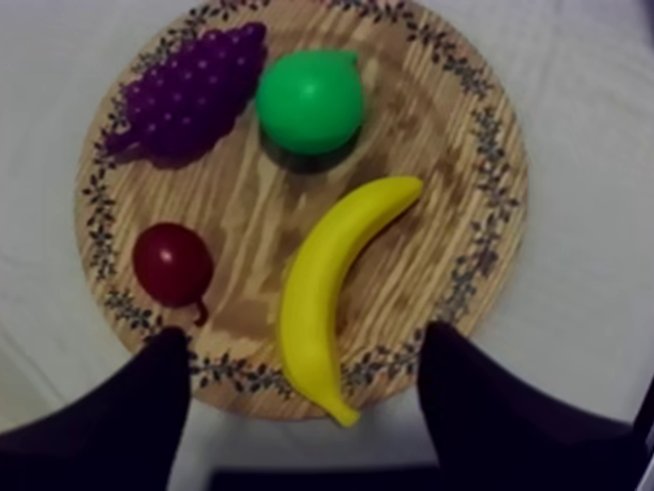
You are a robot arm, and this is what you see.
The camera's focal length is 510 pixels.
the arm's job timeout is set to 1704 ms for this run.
how far between point (139, 169) and the point seen at (310, 98)
Report lengths in millimetres. -> around 151mm
How far away does point (364, 218) sit from the point where this was shot, in millimetres? -> around 310mm
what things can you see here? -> toy banana, purple grapes, a green fruit, a small dark red fruit, a round plate and dark gripper jaws
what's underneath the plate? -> it looks like a white cloth or a pale tabletop.
How far back from the lens is the point seen at (310, 98), in millimetres? -> around 303mm
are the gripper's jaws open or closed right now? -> the jaws are open, with a wide gap between them.
distance from camera to point (47, 244), in millimetres? -> around 370mm
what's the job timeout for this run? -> it's set to 1704 ms.
